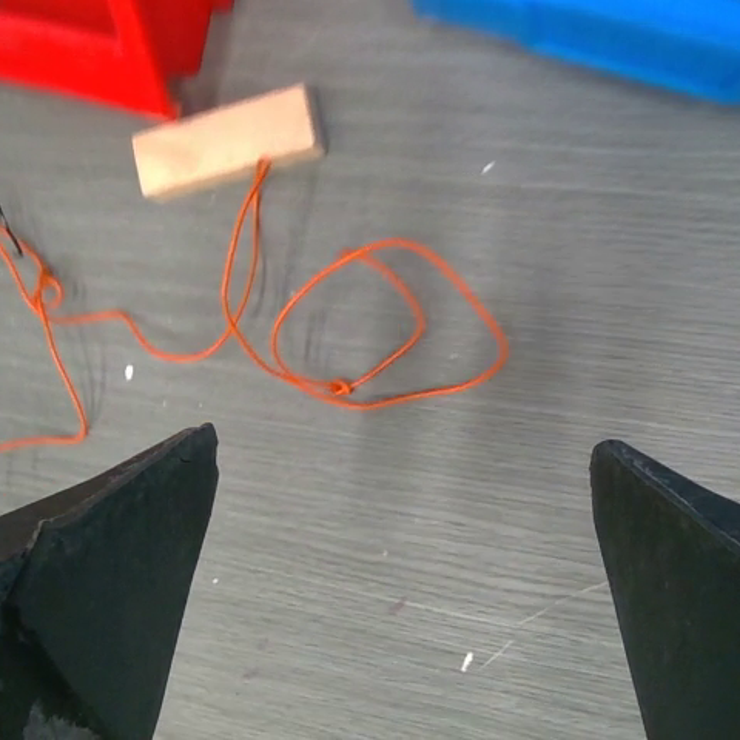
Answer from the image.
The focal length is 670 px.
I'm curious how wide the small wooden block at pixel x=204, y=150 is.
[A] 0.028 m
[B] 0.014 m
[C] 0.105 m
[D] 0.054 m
A

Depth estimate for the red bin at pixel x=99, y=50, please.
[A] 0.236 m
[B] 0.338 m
A

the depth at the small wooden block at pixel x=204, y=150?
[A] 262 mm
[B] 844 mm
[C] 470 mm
A

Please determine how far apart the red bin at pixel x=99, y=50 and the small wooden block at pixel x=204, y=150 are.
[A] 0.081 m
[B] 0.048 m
B

